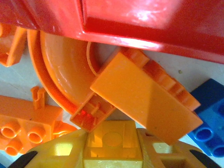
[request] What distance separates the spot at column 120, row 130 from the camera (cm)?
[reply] 8.4 cm.
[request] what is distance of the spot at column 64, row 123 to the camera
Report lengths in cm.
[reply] 10.0 cm.
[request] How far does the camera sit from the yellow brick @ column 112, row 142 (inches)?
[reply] 3.0 in.
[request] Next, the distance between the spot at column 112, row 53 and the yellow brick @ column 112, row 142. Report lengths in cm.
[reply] 4.8 cm.
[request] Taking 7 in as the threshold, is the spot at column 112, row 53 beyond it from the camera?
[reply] No.
